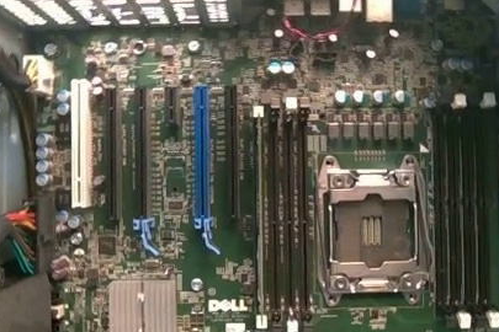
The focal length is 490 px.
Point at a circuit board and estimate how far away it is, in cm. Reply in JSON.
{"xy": [190, 251], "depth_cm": 33.9}
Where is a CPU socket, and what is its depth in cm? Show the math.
Location: (372, 217)
Edges: (373, 170), (374, 292)
Size in the image = √((374 − 373)² + (292 − 170)²) = 122 px
Real size ≈ 8.4 cm
Depth = focal length × real size ÷ size in the image = 490 × 8.4 ÷ 122 = 33.7 cm
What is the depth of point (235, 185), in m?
0.335
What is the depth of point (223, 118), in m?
0.342
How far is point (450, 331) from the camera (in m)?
0.340
